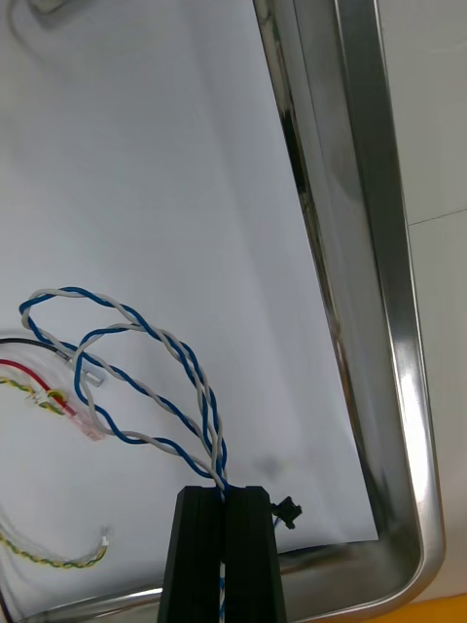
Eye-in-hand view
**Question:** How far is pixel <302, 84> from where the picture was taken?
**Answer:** approx. 12.1 cm

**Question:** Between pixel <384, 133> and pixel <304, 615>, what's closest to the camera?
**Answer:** pixel <384, 133>

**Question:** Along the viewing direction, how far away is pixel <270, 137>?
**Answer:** approx. 13.4 cm

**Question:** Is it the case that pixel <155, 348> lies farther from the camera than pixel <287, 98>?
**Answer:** yes

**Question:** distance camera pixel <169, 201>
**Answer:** approx. 14.0 cm

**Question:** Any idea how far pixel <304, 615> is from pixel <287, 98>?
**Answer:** approx. 22.0 cm

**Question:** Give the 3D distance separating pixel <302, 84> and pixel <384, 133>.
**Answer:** approx. 3.3 cm

